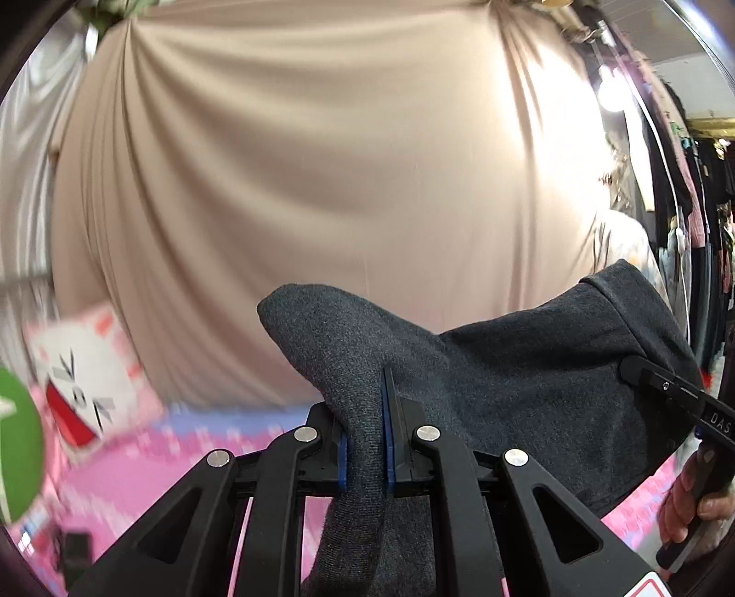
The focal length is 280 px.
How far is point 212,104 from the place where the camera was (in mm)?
391

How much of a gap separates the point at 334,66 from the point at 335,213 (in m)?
0.32

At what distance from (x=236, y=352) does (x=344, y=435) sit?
60.1cm

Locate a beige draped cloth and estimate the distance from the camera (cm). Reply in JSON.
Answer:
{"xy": [322, 184], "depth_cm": 49.6}

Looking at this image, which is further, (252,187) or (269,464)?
(252,187)

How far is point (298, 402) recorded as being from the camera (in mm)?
703

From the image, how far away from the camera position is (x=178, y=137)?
1.311ft

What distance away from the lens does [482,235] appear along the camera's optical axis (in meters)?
0.59

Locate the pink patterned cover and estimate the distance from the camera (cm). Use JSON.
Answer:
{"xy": [152, 478], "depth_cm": 38.3}

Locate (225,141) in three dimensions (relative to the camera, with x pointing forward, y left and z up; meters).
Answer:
(0.427, 0.276, 0.322)

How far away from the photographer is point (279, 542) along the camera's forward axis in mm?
41

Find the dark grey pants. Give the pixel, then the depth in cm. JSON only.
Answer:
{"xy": [528, 381], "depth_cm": 16.2}

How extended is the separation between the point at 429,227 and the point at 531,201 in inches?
11.46

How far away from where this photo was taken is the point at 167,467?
42.8 centimetres

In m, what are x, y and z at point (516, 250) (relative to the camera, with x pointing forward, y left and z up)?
(0.622, -0.363, 0.143)

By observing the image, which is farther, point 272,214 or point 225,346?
point 225,346

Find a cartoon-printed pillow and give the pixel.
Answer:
(87, 381)

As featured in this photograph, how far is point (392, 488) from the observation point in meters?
0.07

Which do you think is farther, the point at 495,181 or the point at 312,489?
the point at 495,181

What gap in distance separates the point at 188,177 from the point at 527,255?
2.587 feet

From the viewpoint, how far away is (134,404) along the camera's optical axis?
1.700ft
